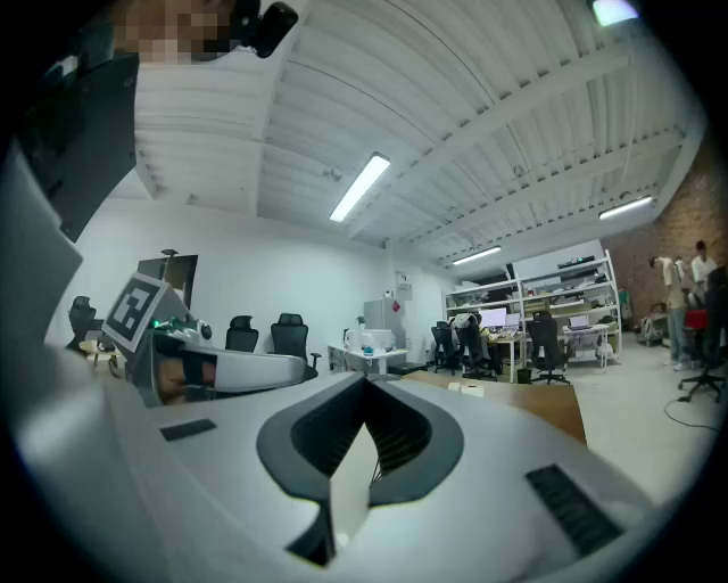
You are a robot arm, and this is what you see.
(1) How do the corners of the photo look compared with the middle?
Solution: The corners are black, while the middle shows the room in a wide, curved fisheye view.
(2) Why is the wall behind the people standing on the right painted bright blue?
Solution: It isn't blue; it's brownish brick.
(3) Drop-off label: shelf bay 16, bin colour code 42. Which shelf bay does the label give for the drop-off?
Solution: The label gives shelf bay 16.
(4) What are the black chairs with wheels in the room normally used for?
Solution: They are normally used for sitting on, usually at a desk.
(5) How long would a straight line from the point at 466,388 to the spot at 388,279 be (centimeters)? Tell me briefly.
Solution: Around 291 cm.
